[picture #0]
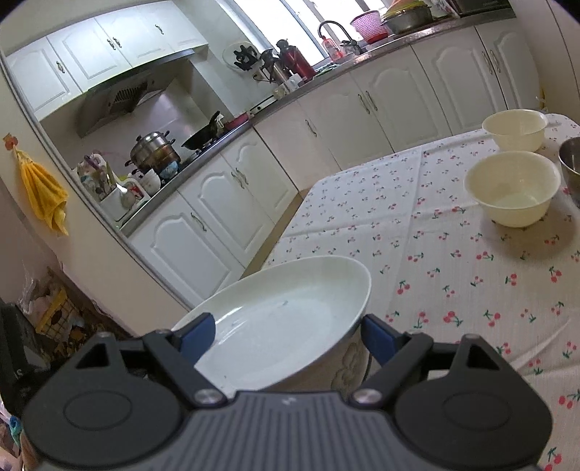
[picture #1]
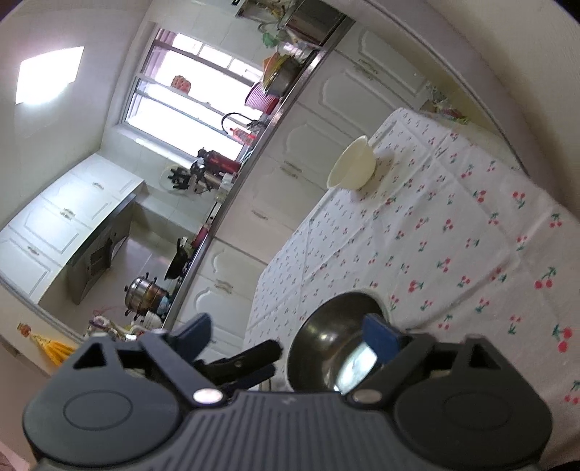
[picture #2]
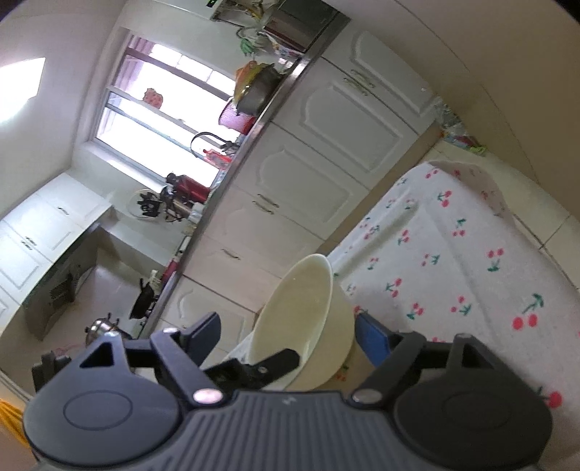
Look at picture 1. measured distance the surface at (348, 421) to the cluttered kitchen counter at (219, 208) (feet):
6.3
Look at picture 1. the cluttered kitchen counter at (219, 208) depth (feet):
6.1
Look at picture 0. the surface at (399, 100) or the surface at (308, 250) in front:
surface at (308, 250)
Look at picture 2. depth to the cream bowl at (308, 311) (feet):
0.7
